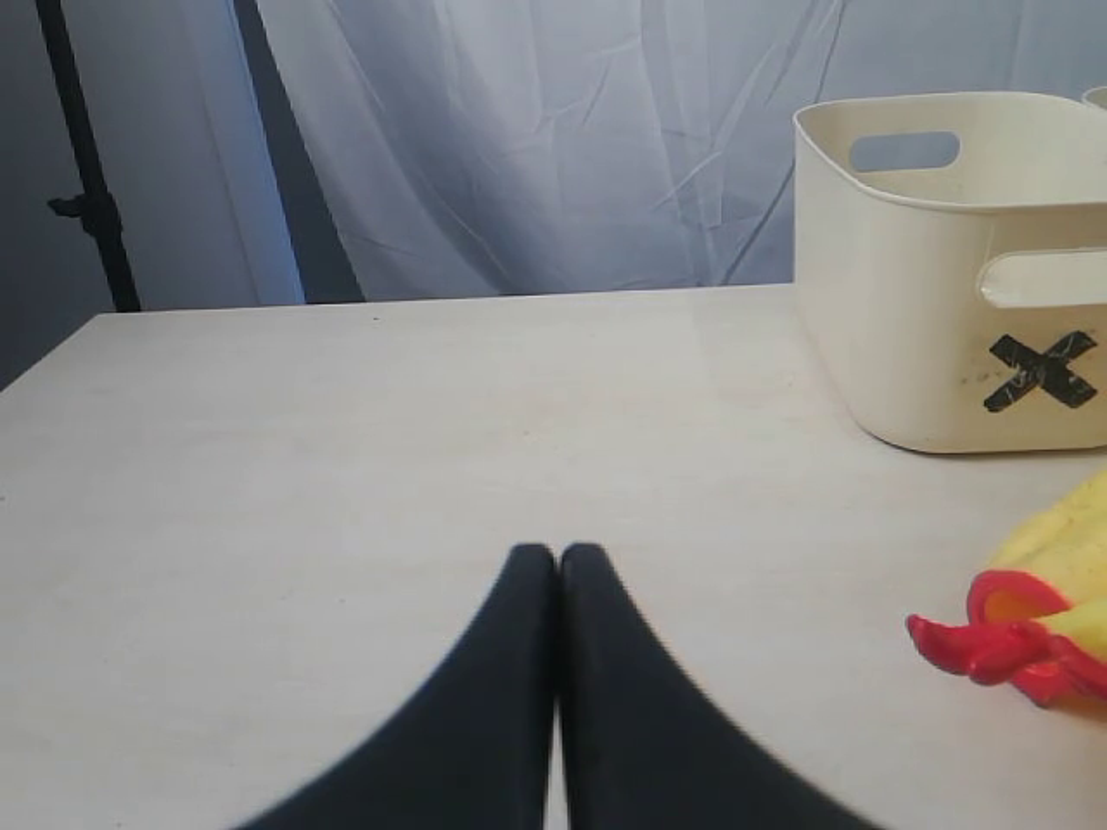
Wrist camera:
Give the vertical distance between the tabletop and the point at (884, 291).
The point at (884, 291) is 0.093 m above the tabletop.
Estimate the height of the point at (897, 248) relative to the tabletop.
Measured up from the tabletop, the point at (897, 248) is at 0.118 m.
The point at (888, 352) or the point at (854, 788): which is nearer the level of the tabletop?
Of the point at (888, 352) and the point at (854, 788), the point at (854, 788) is lower.
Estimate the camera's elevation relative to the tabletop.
The lens's height over the tabletop is 0.278 m.
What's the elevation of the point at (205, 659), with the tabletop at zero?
The point at (205, 659) is 0.000 m above the tabletop.
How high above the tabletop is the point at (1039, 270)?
Relative to the tabletop, the height of the point at (1039, 270) is 0.034 m.
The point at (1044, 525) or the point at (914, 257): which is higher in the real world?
Of the point at (1044, 525) and the point at (914, 257), the point at (914, 257) is higher.
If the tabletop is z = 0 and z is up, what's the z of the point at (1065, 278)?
Measured up from the tabletop, the point at (1065, 278) is at 0.040 m.
